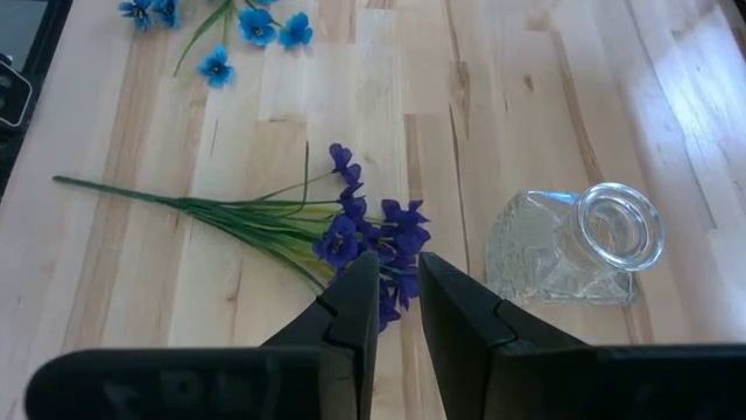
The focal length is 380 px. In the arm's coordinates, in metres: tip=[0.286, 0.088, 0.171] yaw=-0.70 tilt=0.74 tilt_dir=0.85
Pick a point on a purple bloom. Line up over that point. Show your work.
Purple bloom: at (335, 249)
Spot straight below the gripper: (379, 325)
Error right in the image: about -0.031 m
Error up in the image: about 0.043 m
Image right, in the arm's axes = (cos(yaw), sin(yaw)) = (cos(-0.70), sin(-0.70)) = (0.765, -0.644)
Image up, in the arm's axes = (-sin(yaw), cos(yaw)) = (0.644, 0.765)
Move = error right * image right + error up * image up = -0.031 * (0.765, -0.644) + 0.043 * (0.644, 0.765) = (0.004, 0.053) m
Target = tip + move = (0.286, 0.088) + (0.004, 0.053) = (0.290, 0.141) m
Distance to move = sqrt(0.004^2 + 0.053^2) = 0.053 m
Already lined up (within 0.02 m)? 0.053 >= 0.02, so no
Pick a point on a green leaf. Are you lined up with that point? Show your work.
Green leaf: at (208, 22)
Spot straight below the gripper: (379, 325)
Error right in the image: about -0.163 m
Error up in the image: about 0.273 m
Image right, in the arm's axes = (cos(yaw), sin(yaw)) = (cos(-0.70), sin(-0.70)) = (0.765, -0.644)
Image up, in the arm's axes = (-sin(yaw), cos(yaw)) = (0.644, 0.765)
Move = error right * image right + error up * image up = -0.163 * (0.765, -0.644) + 0.273 * (0.644, 0.765) = (0.051, 0.314) m
Target = tip + move = (0.286, 0.088) + (0.051, 0.314) = (0.337, 0.402) m
Distance to move = sqrt(0.051^2 + 0.314^2) = 0.318 m
Lined up (within 0.02 m)? 0.318 >= 0.02, so no
